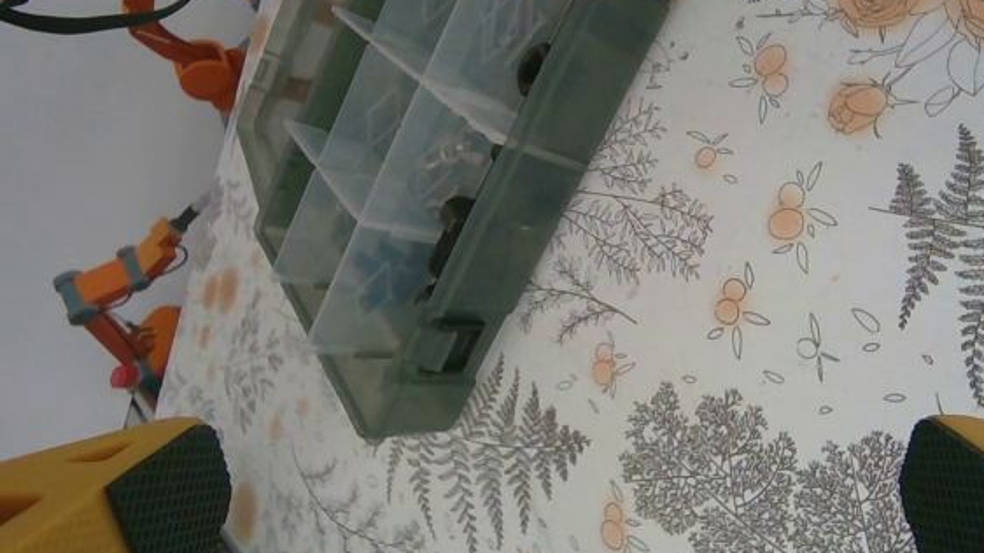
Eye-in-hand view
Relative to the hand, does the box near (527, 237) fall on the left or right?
left

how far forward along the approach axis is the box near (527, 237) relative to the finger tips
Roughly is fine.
about 19 cm

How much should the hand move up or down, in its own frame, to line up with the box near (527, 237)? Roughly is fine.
down 7 cm

